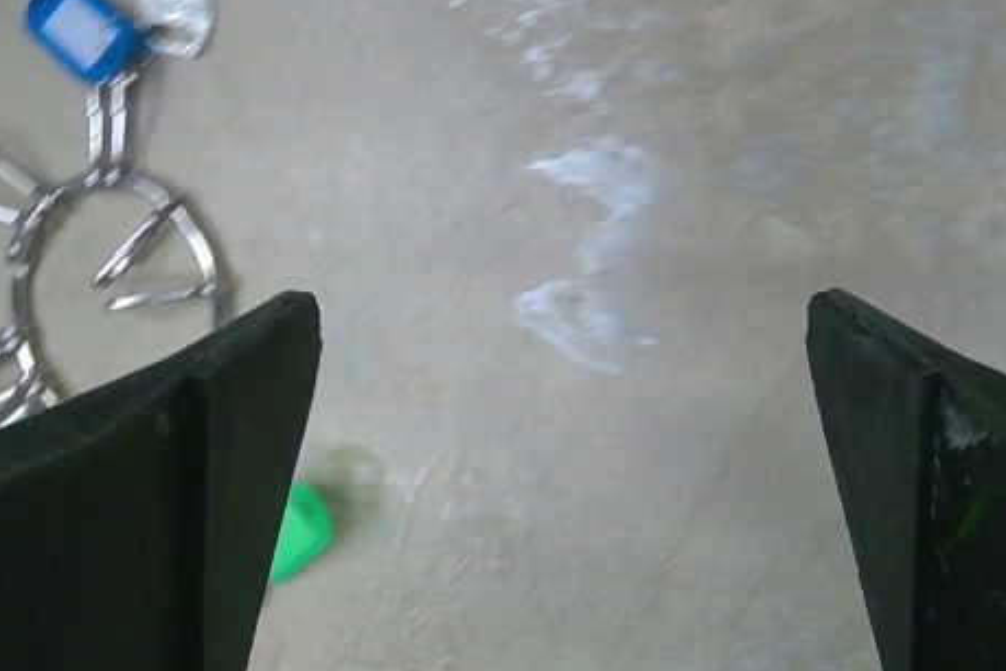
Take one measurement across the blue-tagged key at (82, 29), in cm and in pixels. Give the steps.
Physical size: about 2.4 cm
Edge pixels: (55, 57), (110, 2)
Apparent size = sqrt((110 - 55)^2 + (57 - 2)^2) = 78 px
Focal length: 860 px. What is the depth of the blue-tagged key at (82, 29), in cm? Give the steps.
Distance from the camera = focal length * physical size / apparent size = 860 * 2.4 / 78 = 26.5 cm
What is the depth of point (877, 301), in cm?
20.2
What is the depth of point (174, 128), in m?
0.261
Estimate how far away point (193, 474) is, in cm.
9.9
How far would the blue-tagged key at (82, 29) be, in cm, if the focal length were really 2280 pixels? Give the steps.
Distance from the camera = focal length * physical size / apparent size = 2280 * 2.4 / 78 = 70.2 cm
